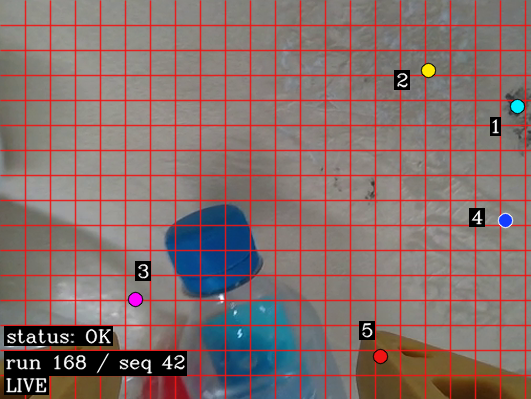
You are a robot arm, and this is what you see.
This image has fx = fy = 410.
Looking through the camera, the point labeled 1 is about 18.3 cm away.
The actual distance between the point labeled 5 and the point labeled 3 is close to 12.6 cm.
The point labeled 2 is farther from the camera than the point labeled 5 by 9.1 cm.
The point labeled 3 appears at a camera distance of 17.9 cm.
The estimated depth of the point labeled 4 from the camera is 19.8 cm.
